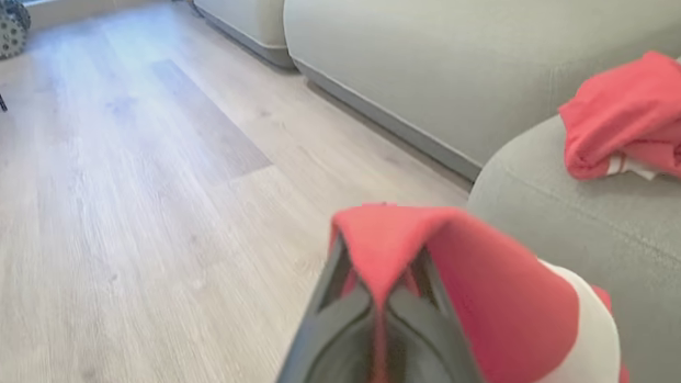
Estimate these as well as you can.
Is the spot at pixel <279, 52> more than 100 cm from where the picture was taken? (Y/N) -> Y
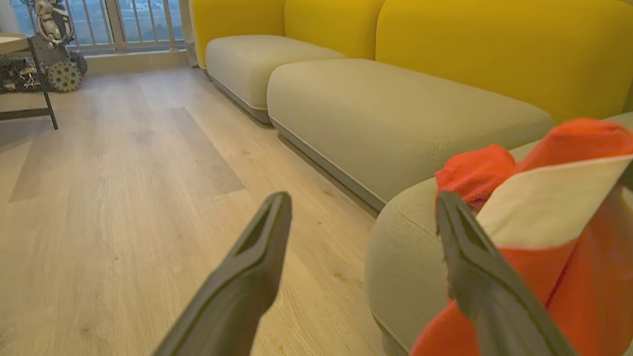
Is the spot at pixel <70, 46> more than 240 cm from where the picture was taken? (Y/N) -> Y
